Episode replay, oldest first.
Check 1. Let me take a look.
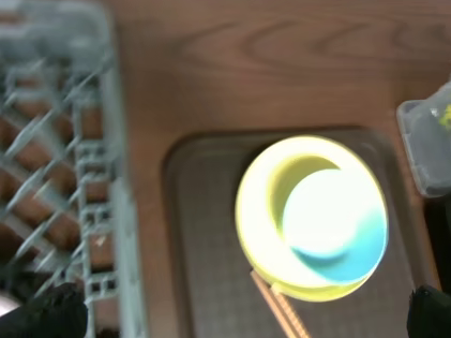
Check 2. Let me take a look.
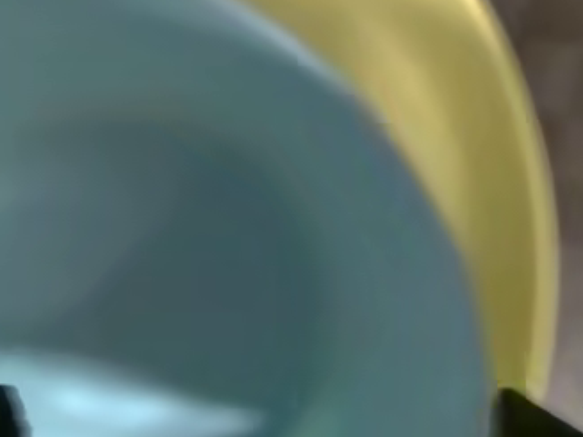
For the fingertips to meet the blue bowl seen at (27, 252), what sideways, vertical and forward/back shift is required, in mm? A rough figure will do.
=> left by 43mm, up by 14mm, forward by 32mm
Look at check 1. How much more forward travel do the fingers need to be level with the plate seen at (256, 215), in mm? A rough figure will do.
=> 264mm
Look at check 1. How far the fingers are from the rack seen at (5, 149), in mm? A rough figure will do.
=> 340mm
